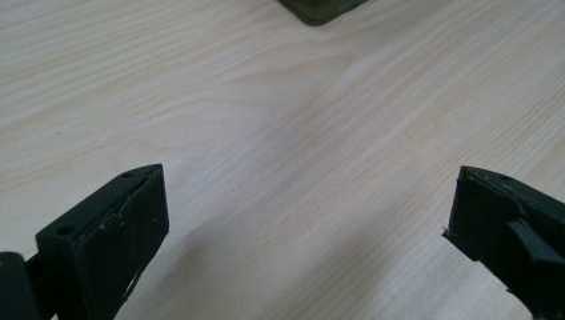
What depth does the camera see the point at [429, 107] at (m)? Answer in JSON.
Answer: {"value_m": 0.156}
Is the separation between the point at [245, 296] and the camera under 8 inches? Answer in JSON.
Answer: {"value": true}
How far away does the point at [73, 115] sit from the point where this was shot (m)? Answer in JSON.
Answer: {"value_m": 0.133}
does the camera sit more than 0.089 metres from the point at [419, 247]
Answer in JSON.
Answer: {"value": true}
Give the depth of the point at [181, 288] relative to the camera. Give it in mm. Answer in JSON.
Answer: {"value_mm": 105}
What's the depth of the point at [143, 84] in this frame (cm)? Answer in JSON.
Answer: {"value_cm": 14.4}
